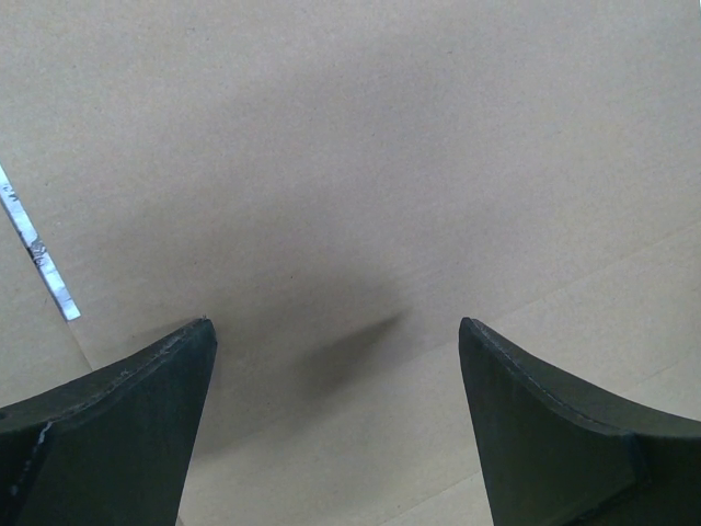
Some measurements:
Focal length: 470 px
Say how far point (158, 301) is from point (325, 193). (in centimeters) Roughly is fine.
6
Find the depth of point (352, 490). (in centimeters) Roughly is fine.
18
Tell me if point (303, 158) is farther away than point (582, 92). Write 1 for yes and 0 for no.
0
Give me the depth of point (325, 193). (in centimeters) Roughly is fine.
16
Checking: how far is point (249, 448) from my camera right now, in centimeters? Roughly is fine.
16
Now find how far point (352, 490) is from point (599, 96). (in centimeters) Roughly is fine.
18
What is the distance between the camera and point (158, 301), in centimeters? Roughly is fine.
15
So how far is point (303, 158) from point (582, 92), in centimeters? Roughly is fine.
11
